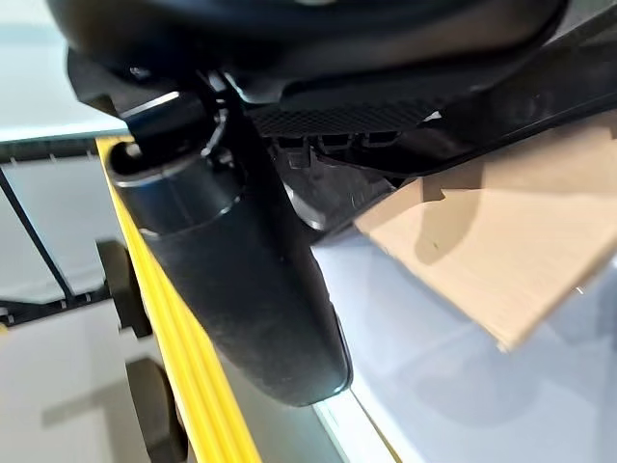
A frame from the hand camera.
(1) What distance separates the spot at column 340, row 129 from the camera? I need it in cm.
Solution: 7.0
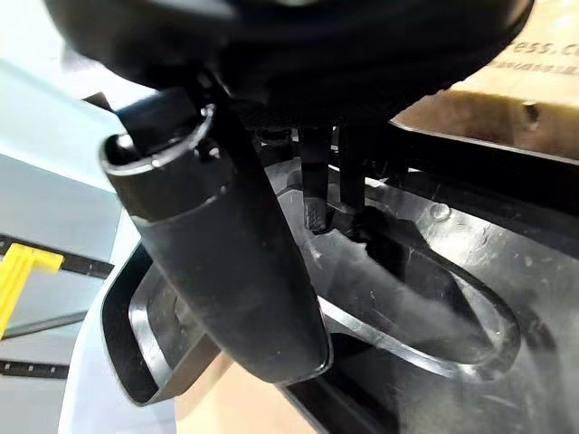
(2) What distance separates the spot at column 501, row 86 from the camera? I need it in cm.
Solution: 12.1
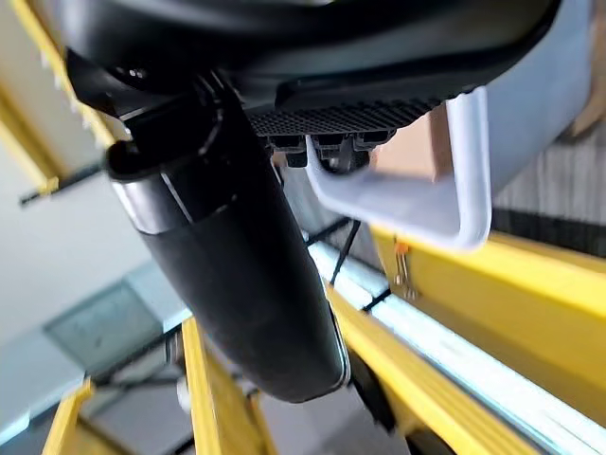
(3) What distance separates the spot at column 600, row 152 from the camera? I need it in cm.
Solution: 57.1
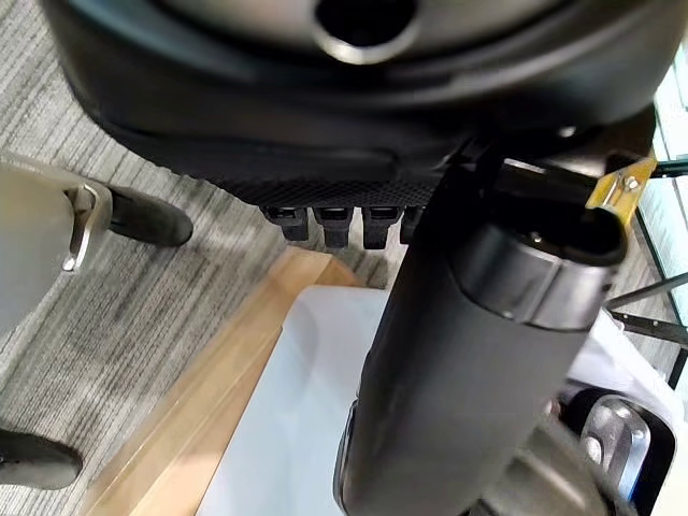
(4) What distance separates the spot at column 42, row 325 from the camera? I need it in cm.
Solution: 44.4
